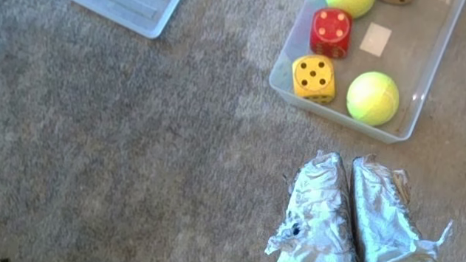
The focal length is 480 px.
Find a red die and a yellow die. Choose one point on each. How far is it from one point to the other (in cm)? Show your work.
Red die: pixel (331, 21), depth ~ 59.9 cm
Yellow die: pixel (312, 74), depth ~ 59.7 cm
Offset across the image ~ 7.3 cm
Depth offset = 59.9 - 59.7 = 0.2 cm
Distance = sqrt(offset across the image**2 + depth offset**2) = sqrt(7.3**2 + 0.2**2) = 7.3 cm
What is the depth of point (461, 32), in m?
0.65
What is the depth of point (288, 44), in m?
0.63
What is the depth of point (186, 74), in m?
0.66
